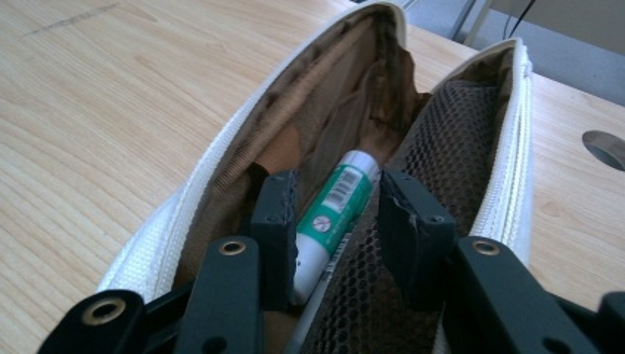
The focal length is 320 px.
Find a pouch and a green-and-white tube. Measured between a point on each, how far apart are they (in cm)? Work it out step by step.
Pouch: at (336, 103), depth ~ 16.2 cm
Green-and-white tube: at (341, 199), depth ~ 17.1 cm
Difference in the image plane ~ 4.9 cm
Depth difference = 17.1 - 16.2 = 0.9 cm
Distance = sqrt(difference in the image plane**2 + depth difference**2) = sqrt(4.9**2 + 0.9**2) = 5.0 cm
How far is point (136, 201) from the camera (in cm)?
19.0
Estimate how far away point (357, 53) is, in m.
0.164
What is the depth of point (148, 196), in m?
0.193
